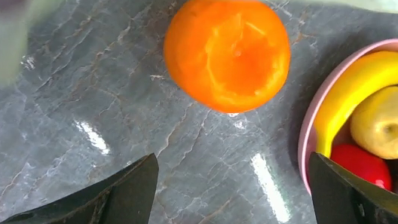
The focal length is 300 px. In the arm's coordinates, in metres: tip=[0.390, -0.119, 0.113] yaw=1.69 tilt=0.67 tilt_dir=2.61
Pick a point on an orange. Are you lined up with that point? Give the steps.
Orange: pixel (228, 51)
Going straight down, the gripper lands at: (177, 105)
Offset right in the image ≈ 0.020 m
Offset up in the image ≈ 0.048 m
Image right, in the arm's axes = (cos(yaw), sin(yaw)) = (cos(1.69), sin(1.69)) = (-0.119, 0.993)
Image up, in the arm's axes = (-sin(yaw), cos(yaw)) = (-0.993, -0.119)
Move = offset right × image right + offset up × image up = 0.020 × (-0.119, 0.993) + 0.048 × (-0.993, -0.119) = (-0.050, 0.014) m
Target = tip + move = (0.390, -0.119) + (-0.050, 0.014) = (0.340, -0.105) m
Length of the move = √((-0.050)² + 0.014²) = 0.052 m
Lined up (within 0.02 m)? 0.052 ≥ 0.02, so no
